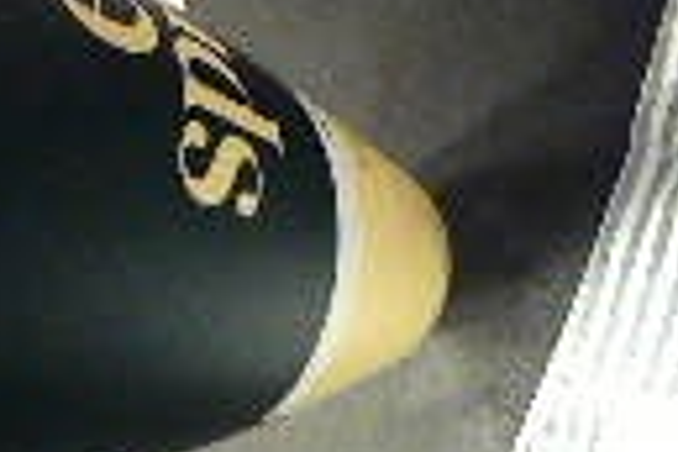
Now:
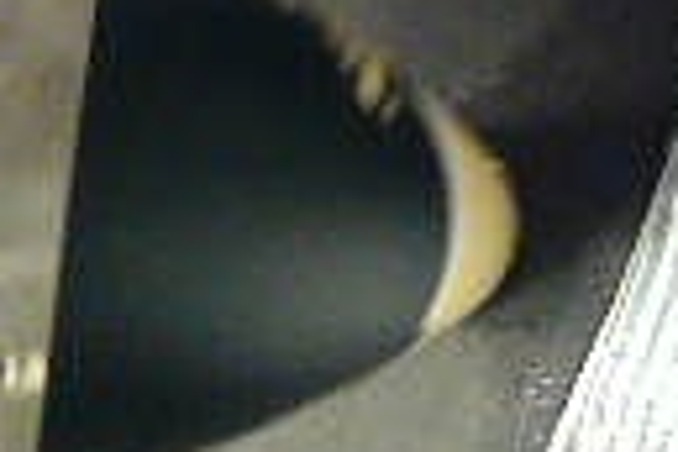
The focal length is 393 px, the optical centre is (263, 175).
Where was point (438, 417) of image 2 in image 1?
[411, 436]
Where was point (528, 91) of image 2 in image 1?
[485, 146]
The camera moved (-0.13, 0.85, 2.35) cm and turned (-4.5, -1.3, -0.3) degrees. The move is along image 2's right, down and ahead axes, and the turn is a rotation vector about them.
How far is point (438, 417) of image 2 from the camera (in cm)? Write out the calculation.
Same point in image 1: (411, 436)
Lens distortion: too large to triangulate
Depth ≈ 14.0 cm
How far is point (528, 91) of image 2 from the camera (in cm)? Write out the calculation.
Same point in image 1: (485, 146)
Lens distortion: too large to triangulate
Depth ≈ 14.4 cm
